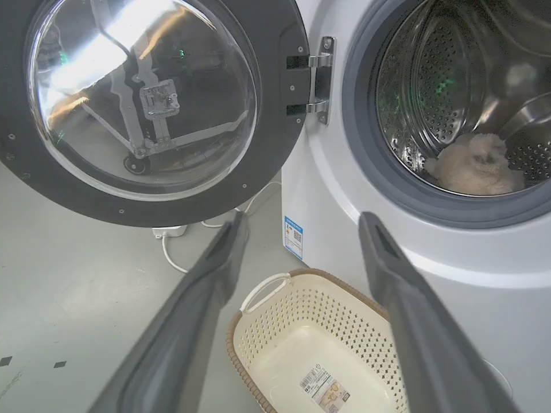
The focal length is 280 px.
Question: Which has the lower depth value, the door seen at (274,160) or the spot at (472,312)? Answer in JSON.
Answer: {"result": "spot at (472,312)"}

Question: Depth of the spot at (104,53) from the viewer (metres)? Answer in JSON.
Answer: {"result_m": 0.331}

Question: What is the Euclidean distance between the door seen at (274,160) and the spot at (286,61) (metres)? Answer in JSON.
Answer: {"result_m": 0.163}

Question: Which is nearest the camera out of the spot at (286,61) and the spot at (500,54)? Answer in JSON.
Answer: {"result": "spot at (286,61)"}

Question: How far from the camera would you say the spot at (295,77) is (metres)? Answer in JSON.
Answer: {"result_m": 0.441}

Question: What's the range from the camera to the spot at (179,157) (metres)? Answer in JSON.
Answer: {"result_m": 0.402}

